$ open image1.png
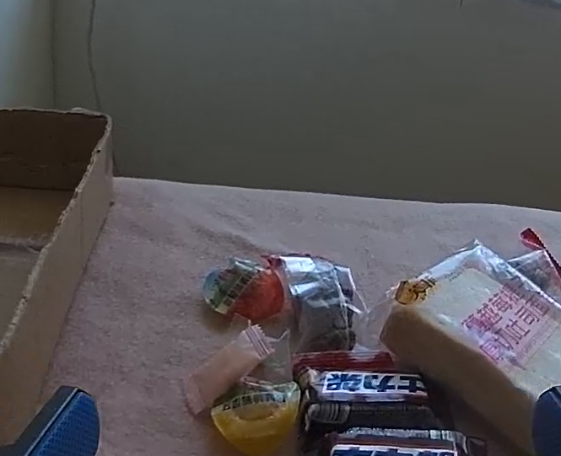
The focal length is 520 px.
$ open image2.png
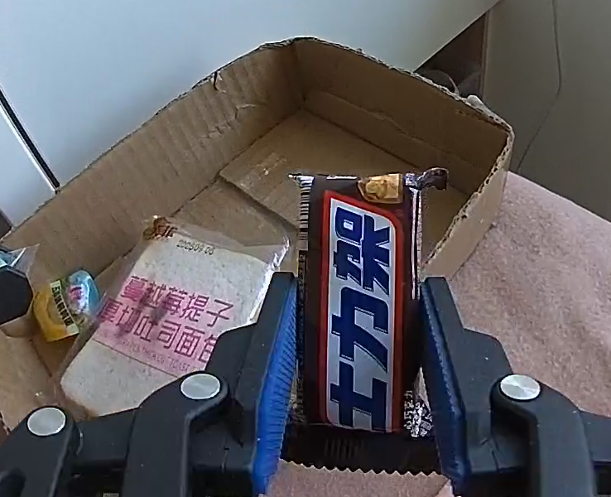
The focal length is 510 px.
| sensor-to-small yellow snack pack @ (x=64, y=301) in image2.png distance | 25.3 cm. |
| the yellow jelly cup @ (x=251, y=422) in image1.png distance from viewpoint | 20.8 cm. |
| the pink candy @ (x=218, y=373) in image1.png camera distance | 22.9 cm. |
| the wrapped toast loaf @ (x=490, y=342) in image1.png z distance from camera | 22.9 cm. |
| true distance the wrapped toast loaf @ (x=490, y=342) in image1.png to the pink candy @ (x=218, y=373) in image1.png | 12.9 cm. |
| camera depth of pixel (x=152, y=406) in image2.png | 7.8 cm. |
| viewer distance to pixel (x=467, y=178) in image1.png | 86.6 cm. |
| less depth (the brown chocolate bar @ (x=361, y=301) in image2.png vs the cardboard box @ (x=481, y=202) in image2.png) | The brown chocolate bar. |
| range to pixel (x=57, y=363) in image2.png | 25.3 cm. |
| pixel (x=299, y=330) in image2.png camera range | 11.1 cm. |
